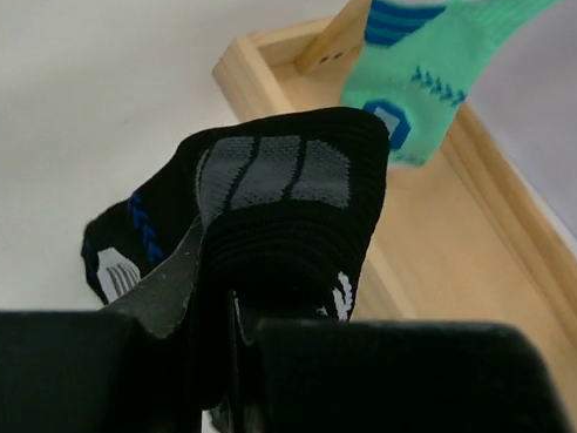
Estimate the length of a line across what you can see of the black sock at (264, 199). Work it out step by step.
Physical span ≈ 4.8 cm
Endpoints: (196, 188), (377, 219)
Apparent span = √((377 − 196)² + (219 − 188)²) = 184 px
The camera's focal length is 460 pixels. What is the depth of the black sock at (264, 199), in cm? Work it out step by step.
Distance from the camera = focal length × physical span / apparent span = 460 × 4.8 / 184 = 12.0 cm
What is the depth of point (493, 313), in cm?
42.9
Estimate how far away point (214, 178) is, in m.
0.126
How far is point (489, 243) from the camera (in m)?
0.470
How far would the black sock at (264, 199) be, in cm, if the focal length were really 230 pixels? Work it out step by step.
Distance from the camera = focal length × physical span / apparent span = 230 × 4.8 / 184 = 6.0 cm
